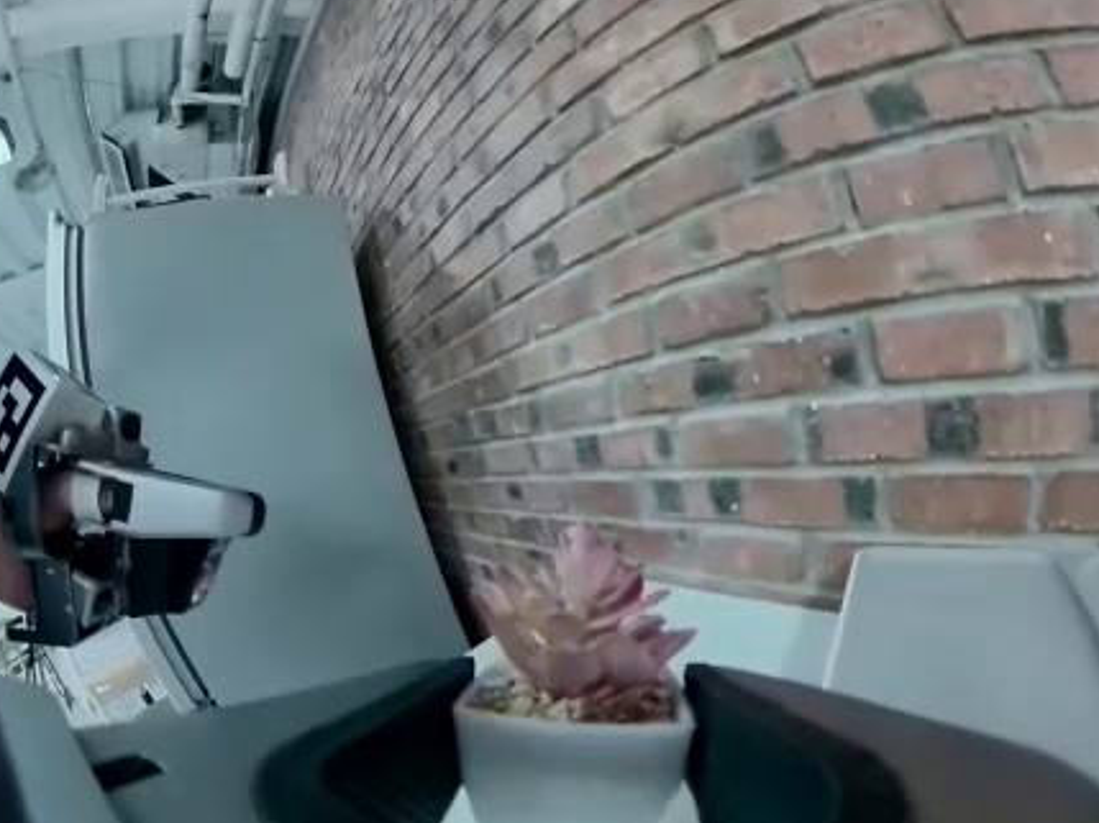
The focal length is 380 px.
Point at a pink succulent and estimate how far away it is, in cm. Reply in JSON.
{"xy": [580, 629], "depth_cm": 7.9}
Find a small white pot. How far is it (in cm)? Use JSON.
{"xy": [567, 798], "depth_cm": 7.0}
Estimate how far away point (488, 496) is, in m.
0.671
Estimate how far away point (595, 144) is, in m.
0.324
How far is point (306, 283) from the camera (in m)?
0.573
